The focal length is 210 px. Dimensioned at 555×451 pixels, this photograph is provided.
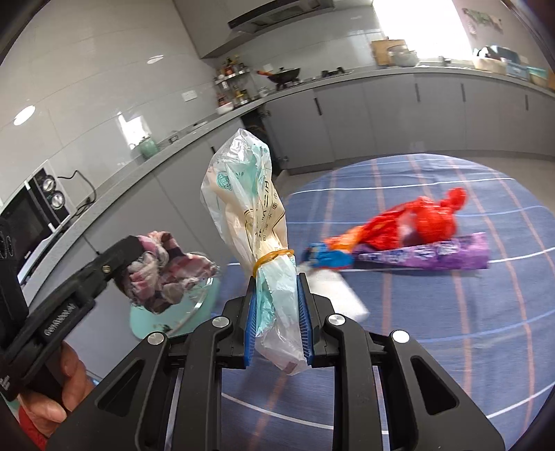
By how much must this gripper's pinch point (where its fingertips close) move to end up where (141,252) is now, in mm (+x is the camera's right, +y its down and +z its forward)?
(-106, -17, 15)

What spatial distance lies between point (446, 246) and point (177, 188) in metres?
0.959

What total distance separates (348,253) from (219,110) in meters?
1.741

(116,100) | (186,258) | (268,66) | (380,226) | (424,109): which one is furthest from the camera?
(268,66)

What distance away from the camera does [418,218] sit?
0.713 ft

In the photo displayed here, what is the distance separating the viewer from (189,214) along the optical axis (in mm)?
947

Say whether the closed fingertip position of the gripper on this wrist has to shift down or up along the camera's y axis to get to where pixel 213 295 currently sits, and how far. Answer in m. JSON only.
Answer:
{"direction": "down", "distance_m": 0.077}

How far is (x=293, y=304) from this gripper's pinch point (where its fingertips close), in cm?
2.8

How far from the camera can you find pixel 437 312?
0.529 ft

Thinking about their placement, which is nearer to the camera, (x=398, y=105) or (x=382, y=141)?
(x=398, y=105)

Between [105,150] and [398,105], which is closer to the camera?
[105,150]

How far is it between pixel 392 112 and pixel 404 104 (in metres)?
0.126

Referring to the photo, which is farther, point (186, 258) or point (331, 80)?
point (331, 80)

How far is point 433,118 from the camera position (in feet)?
3.745

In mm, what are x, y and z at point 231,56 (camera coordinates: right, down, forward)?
(-464, -1863, 1742)

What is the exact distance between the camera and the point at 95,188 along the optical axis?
3.052ft

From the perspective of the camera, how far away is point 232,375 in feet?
0.597

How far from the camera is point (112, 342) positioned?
1.762ft

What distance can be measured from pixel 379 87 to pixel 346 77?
10.21 inches

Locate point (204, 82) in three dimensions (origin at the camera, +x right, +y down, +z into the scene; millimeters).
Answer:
(-691, -1446, 1696)

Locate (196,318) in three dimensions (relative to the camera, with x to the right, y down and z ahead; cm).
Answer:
(-12.2, 14.2, 30.2)

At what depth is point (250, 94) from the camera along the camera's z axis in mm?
2032

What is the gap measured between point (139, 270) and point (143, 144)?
138.5 cm

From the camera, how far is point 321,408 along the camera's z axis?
0.133 m

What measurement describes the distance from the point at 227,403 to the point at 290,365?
5.13 inches

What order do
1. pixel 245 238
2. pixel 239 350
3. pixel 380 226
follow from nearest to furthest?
pixel 239 350
pixel 245 238
pixel 380 226

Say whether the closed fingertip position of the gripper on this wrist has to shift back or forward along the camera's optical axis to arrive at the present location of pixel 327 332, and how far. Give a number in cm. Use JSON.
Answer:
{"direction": "back", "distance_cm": 5.4}
